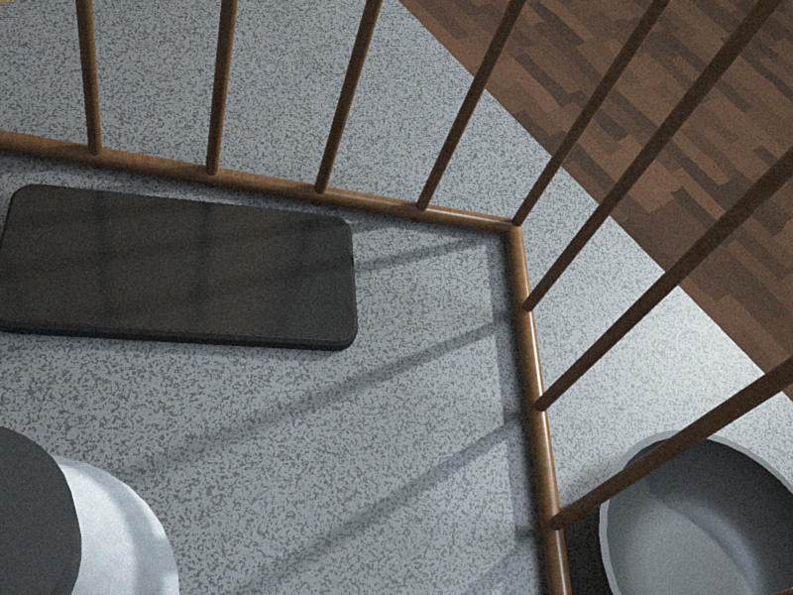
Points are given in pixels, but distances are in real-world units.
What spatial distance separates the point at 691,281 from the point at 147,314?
136.5 centimetres

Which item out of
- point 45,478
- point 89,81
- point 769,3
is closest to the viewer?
point 45,478

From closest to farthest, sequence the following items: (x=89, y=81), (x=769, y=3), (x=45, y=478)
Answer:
(x=45, y=478) → (x=769, y=3) → (x=89, y=81)

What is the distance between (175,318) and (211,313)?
1.4 centimetres

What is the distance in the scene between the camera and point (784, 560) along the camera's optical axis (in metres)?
0.302

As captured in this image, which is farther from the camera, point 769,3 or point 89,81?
point 89,81

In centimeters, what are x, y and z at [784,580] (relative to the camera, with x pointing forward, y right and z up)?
(29.9, 15.6, -11.4)

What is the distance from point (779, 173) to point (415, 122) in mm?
234

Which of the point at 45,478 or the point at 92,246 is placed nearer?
the point at 45,478

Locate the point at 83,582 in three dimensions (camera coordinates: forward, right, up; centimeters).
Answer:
(11.1, -4.7, -4.2)

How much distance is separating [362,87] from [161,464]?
23.0 cm

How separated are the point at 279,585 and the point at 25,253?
158 mm

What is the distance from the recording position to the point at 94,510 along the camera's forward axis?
0.406 ft

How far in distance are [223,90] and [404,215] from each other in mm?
104

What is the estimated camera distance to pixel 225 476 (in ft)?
0.886

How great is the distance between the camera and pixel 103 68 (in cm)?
35.9

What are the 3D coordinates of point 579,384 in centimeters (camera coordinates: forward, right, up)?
(33.6, 8.2, -3.9)

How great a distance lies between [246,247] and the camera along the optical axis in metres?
0.316

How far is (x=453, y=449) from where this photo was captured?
0.301 meters

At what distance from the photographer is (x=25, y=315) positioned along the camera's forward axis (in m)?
0.273

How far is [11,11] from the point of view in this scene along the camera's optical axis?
0.363 m

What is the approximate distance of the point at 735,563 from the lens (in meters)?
0.304
